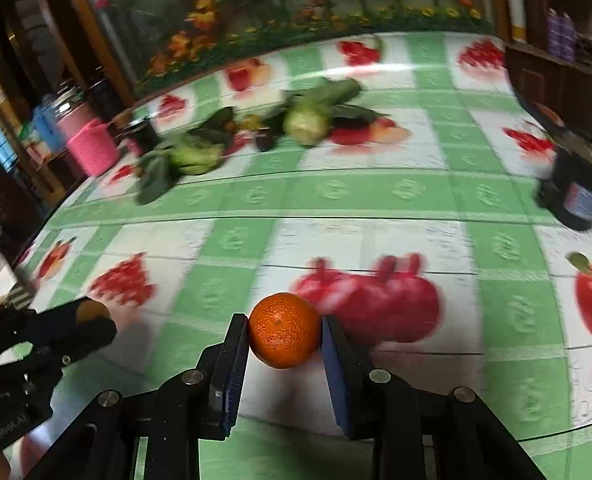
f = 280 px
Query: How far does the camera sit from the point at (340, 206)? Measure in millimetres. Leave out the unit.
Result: 211
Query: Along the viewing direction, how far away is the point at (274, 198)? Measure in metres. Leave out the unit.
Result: 0.237
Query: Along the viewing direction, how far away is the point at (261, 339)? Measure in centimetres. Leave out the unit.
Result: 10.7
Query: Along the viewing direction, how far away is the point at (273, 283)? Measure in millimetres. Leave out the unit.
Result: 177
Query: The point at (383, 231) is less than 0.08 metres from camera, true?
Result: no
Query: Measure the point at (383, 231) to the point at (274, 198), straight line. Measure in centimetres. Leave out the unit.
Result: 9.7
